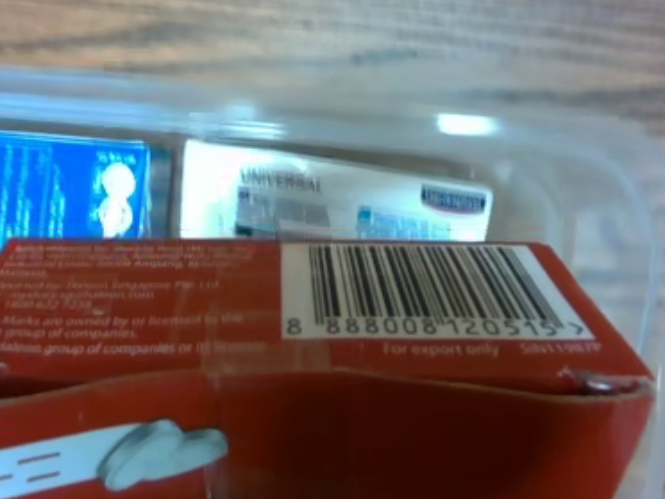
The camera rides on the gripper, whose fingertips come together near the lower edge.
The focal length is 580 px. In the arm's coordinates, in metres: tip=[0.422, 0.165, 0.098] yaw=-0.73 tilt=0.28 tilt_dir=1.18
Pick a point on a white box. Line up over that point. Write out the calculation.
White box: pixel (328, 204)
Where the gripper would land: (301, 315)
Gap right in the picture: about 0.009 m
Gap up in the picture: about 0.040 m
Picture right, in the arm's axes = (cos(yaw), sin(yaw)) = (cos(-0.73), sin(-0.73)) = (0.745, -0.667)
Picture up, in the arm's axes = (-sin(yaw), cos(yaw)) = (0.667, 0.745)
Move = gap right * picture right + gap up * picture up = 0.009 * (0.745, -0.667) + 0.040 * (0.667, 0.745) = (0.033, 0.024) m
New position = tip + move = (0.422, 0.165) + (0.033, 0.024) = (0.455, 0.189) m
Length of the move = sqrt(0.033^2 + 0.024^2) = 0.041 m
Lined up before the move (within 0.02 m)? 0.041 >= 0.02, so no
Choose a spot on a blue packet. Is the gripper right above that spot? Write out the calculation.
Blue packet: pixel (9, 195)
Where the gripper would land: (301, 315)
Gap right in the picture: about -0.084 m
Gap up in the picture: about 0.041 m
Picture right, in the arm's axes = (cos(yaw), sin(yaw)) = (cos(-0.73), sin(-0.73)) = (0.745, -0.667)
Picture up, in the arm's axes = (-sin(yaw), cos(yaw)) = (0.667, 0.745)
Move = gap right * picture right + gap up * picture up = -0.084 * (0.745, -0.667) + 0.041 * (0.667, 0.745) = (-0.035, 0.087) m
New position = tip + move = (0.422, 0.165) + (-0.035, 0.087) = (0.387, 0.252) m
Length of the move = sqrt((-0.035)^2 + 0.087^2) = 0.094 m
Lined up (within 0.02 m)? 0.094 >= 0.02, so no
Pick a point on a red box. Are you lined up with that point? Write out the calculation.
Red box: pixel (276, 390)
Where the gripper would land: (301, 315)
Gap right in the picture: about 0.004 m
Gap up in the picture: about 0.029 m (as if seen from straight overhead; perspective puts the point's pixel below the landing spot)
Picture right, in the arm's axes = (cos(yaw), sin(yaw)) = (cos(-0.73), sin(-0.73)) = (0.745, -0.667)
Picture up, in the arm's axes = (-sin(yaw), cos(yaw)) = (0.667, 0.745)
Move = gap right * picture right + gap up * picture up = 0.004 * (0.745, -0.667) + 0.029 * (0.667, 0.745) = (0.022, 0.019) m
New position = tip + move = (0.422, 0.165) + (0.022, 0.019) = (0.444, 0.184) m
Length of the move = sqrt(0.022^2 + 0.019^2) = 0.029 m
Lined up (within 0.02 m)? 0.029 >= 0.02, so no
